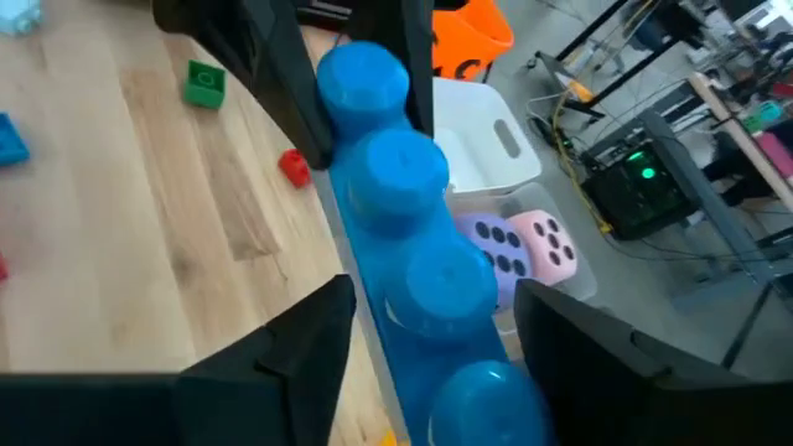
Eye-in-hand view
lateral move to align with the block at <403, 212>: left 0.009 m
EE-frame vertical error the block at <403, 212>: up 0.023 m
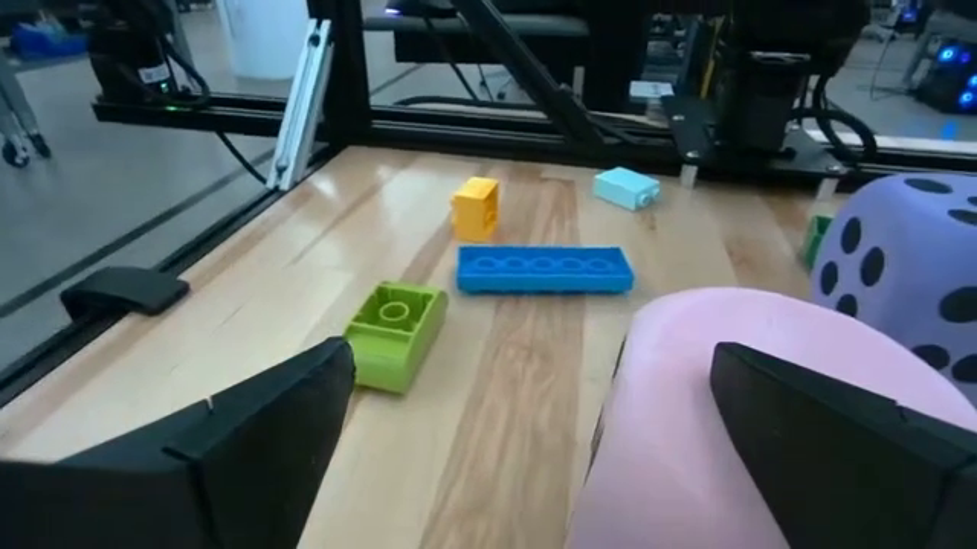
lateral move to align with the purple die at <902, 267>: right 0.154 m
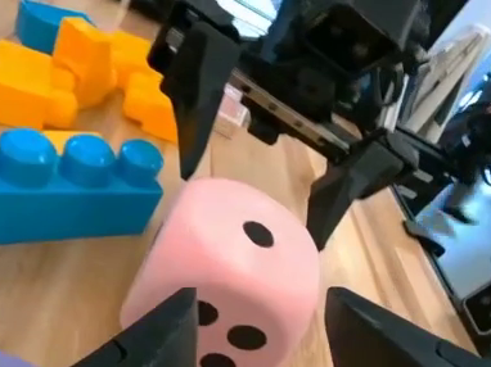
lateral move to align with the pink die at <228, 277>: left 0.011 m
